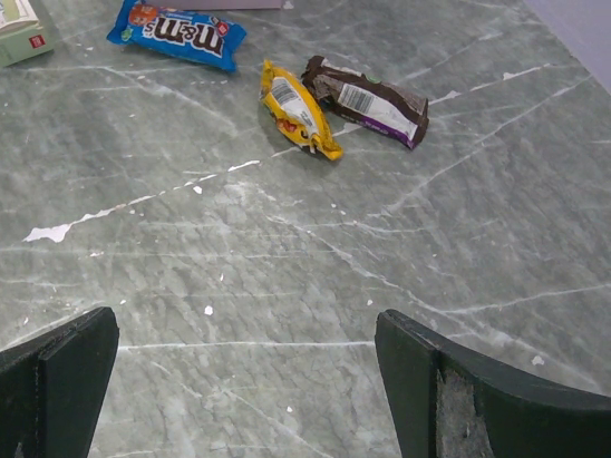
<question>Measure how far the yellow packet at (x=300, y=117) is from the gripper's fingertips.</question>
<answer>Roughly 27.6 cm.</answer>
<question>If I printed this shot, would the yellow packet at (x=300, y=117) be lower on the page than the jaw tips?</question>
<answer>No.</answer>
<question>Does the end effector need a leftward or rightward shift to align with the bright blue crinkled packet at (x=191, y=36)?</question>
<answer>Left.</answer>
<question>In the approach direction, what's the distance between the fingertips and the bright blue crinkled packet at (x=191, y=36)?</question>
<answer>Roughly 36.2 cm.</answer>
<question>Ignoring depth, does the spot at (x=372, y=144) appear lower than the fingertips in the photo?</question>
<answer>No.</answer>
